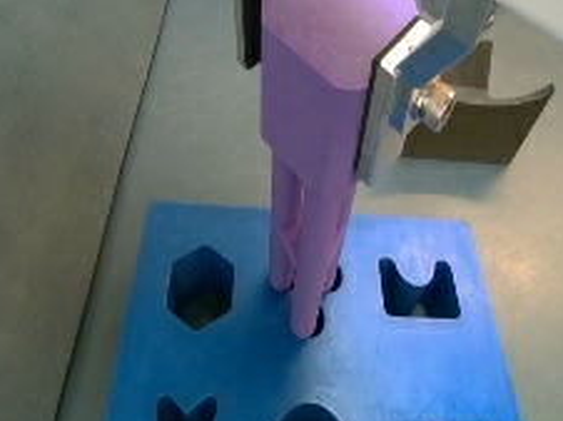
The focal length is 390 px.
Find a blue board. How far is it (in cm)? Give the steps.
Location: (407, 364)
Endpoints: (120, 348), (501, 348)
Span in the image = 501 − 120 = 381 px
Actual span ≈ 22.6 cm
Distance = focal length × actual span / span in the image = 390 × 22.6 / 381 = 23.1 cm
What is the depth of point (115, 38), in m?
0.365
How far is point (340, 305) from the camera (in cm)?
24.3
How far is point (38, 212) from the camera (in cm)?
25.9
